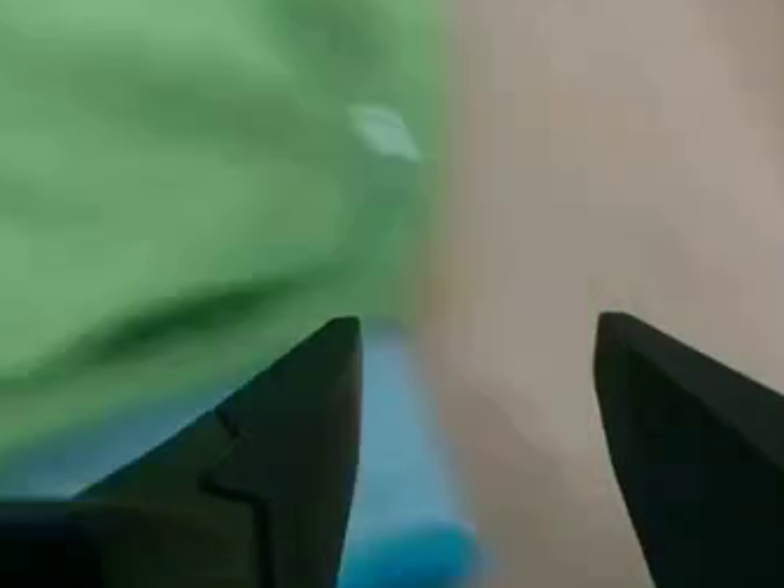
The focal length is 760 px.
The light blue towel seen at column 409, row 542 is fixed. To meet it, should the green cloth seen at column 66, row 12 go farther from the camera or closer to the camera? Reply with one of those two words.
Closer

The light blue towel seen at column 409, row 542 is the target. Which way does the green cloth seen at column 66, row 12 have to move in the image to reach it, right or left?
Right

Which vertical direction, in this photo, should the gripper move to close the distance between itself and the green cloth seen at column 66, row 12?
Up

Down or up in the picture: which way must the green cloth seen at column 66, row 12 go to end up at the light blue towel seen at column 409, row 542?
Down

